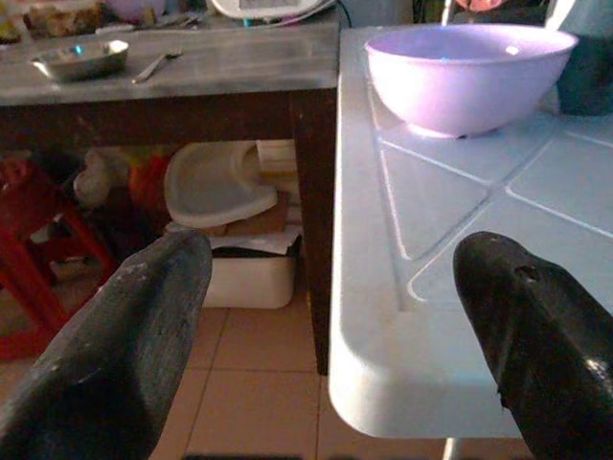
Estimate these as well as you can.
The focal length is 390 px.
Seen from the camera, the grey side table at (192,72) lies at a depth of 53.2 centimetres.
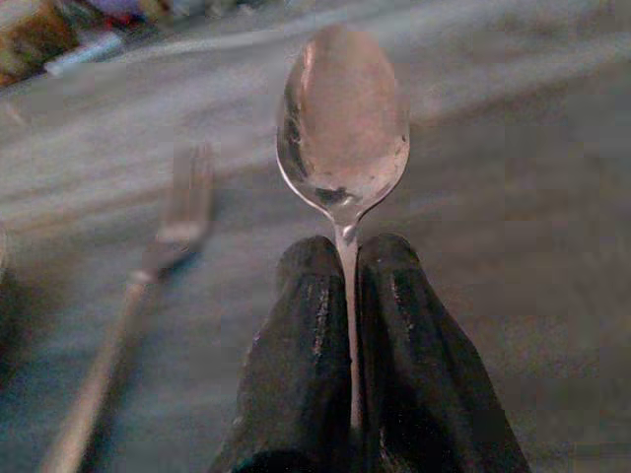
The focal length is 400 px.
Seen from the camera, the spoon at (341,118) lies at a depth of 12.3 centimetres.
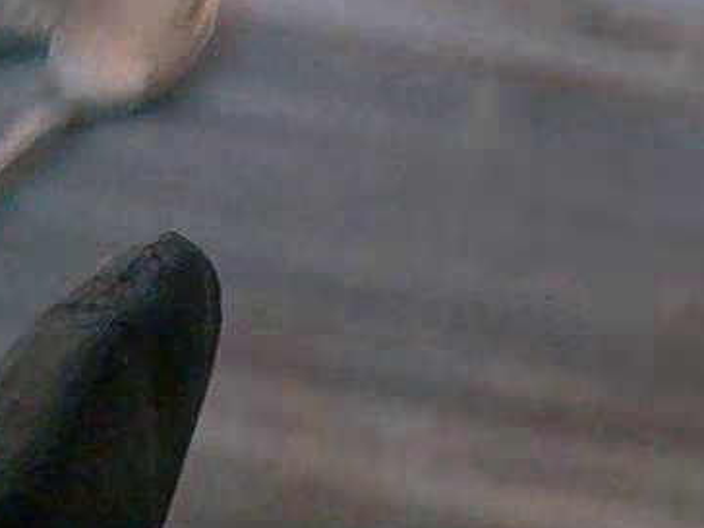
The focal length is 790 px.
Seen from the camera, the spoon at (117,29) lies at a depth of 22.7 centimetres.
